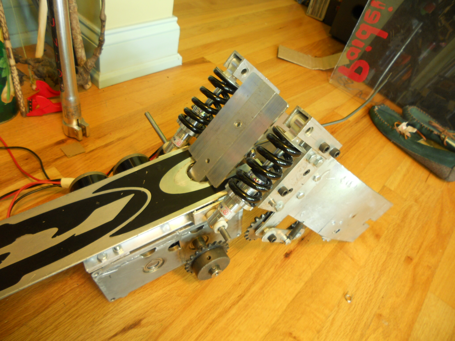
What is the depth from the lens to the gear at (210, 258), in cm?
50.4
